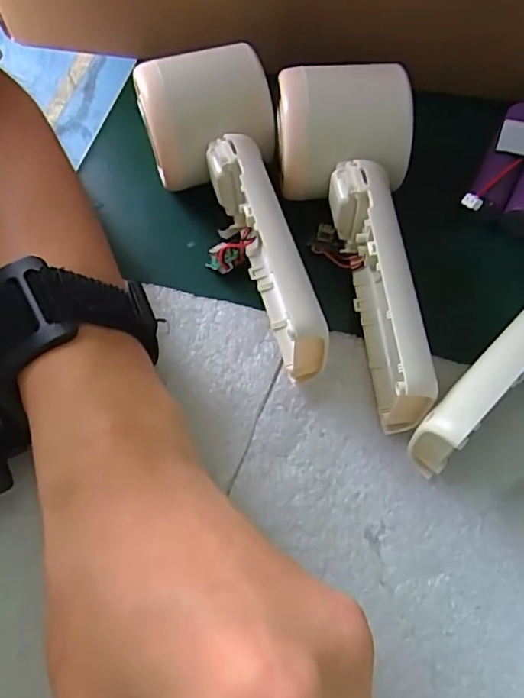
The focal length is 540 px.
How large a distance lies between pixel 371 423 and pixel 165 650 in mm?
120

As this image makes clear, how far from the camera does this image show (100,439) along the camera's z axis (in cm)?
15.3

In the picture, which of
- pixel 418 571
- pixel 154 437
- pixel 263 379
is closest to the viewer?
pixel 154 437

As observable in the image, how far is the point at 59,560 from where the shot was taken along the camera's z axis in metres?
0.136

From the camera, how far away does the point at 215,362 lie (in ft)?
0.733

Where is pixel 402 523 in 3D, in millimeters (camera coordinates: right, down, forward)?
(50, 62, 195)

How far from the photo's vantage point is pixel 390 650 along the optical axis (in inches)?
7.04

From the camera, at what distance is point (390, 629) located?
18.1 cm

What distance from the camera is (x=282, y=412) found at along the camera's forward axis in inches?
8.40

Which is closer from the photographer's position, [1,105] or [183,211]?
[1,105]

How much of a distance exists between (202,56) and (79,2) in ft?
0.331

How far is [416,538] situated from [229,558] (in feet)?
0.297

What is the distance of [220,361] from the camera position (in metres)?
0.223

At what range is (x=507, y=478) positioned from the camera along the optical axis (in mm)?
197

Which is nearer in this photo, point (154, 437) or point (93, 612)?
point (93, 612)

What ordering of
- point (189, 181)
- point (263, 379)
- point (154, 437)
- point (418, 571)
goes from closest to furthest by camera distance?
point (154, 437), point (418, 571), point (263, 379), point (189, 181)

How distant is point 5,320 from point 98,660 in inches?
4.15

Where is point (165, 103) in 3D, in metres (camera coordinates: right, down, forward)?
(-0.043, -0.110, 0.244)

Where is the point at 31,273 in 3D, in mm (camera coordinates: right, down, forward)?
(-74, -24, 174)

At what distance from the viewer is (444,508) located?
7.66 inches

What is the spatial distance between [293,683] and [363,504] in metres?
0.099

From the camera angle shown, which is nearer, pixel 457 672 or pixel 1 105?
pixel 457 672

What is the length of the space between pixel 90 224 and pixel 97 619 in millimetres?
159
